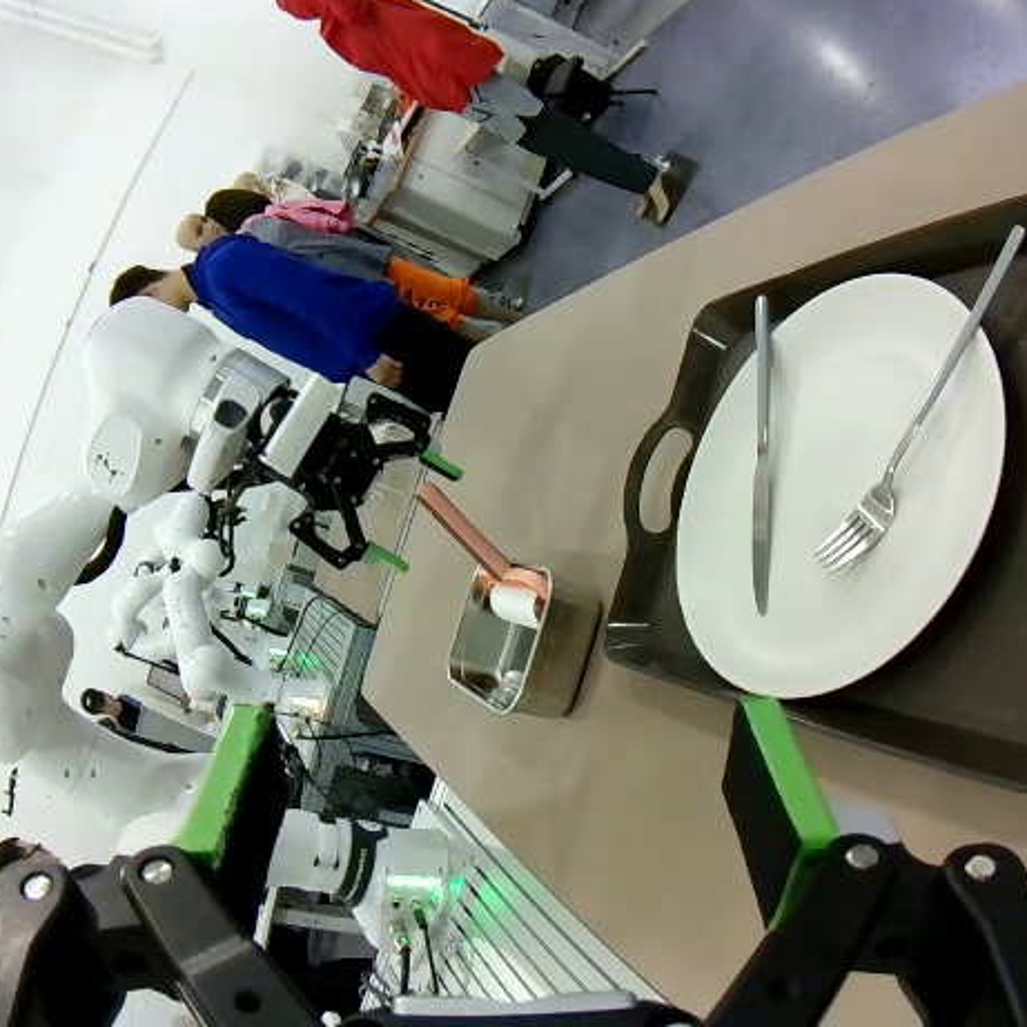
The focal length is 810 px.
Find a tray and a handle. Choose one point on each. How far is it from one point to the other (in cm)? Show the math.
Tray: at (1001, 693), depth ≈ 31.7 cm
Handle: at (453, 520), depth ≈ 69.0 cm
Gap across the image ≈ 28.6 cm
Depth gap = 69.0 - 31.7 = 37.3 cm
Total distance = sqrt(gap across the image^2 + depth gap^2) = sqrt(28.6^2 + 37.3^2) = 47.0 cm
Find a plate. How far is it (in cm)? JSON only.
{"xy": [858, 357], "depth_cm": 45.3}
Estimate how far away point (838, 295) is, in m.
0.470
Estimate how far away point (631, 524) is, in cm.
61.3
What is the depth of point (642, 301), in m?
0.788
